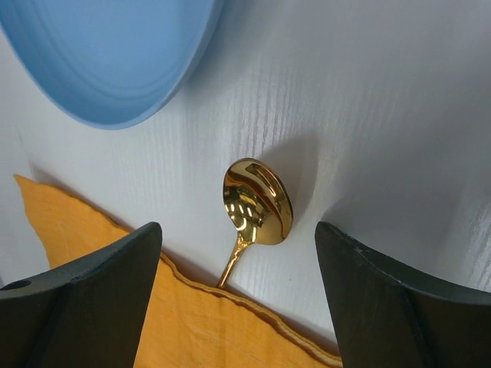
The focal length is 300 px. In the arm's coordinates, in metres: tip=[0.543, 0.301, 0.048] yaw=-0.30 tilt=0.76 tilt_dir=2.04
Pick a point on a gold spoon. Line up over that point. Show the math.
Gold spoon: pixel (257, 203)
Where the gripper would land: (242, 224)
Offset right in the picture: about 0.011 m
Offset up in the picture: about 0.015 m
Picture right, in the arm's axes = (cos(yaw), sin(yaw)) = (cos(-0.30), sin(-0.30)) = (0.955, -0.296)
Picture up, in the arm's axes = (-sin(yaw), cos(yaw)) = (0.296, 0.955)
Move = offset right * picture right + offset up * picture up = 0.011 * (0.955, -0.296) + 0.015 * (0.296, 0.955) = (0.015, 0.011) m
New position = tip + move = (0.543, 0.301) + (0.015, 0.011) = (0.558, 0.312) m
Distance to move = sqrt(0.015^2 + 0.011^2) = 0.019 m
Lined up to begin with (within 0.02 m)? 0.019 < 0.02, so yes
